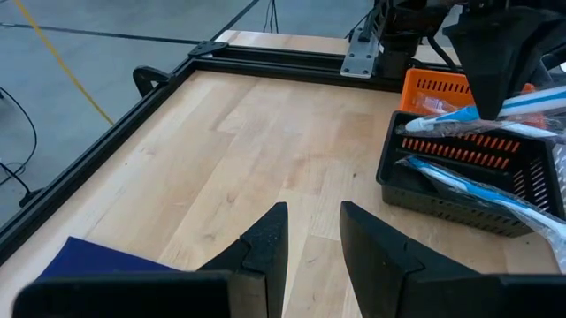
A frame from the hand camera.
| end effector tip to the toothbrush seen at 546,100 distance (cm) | 20.0 |
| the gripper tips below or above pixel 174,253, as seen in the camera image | above |
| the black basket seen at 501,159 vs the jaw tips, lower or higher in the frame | higher |
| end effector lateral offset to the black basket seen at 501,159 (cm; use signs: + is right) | 23.2 |
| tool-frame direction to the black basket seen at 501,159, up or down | down |
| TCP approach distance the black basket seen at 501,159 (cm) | 20.4 |
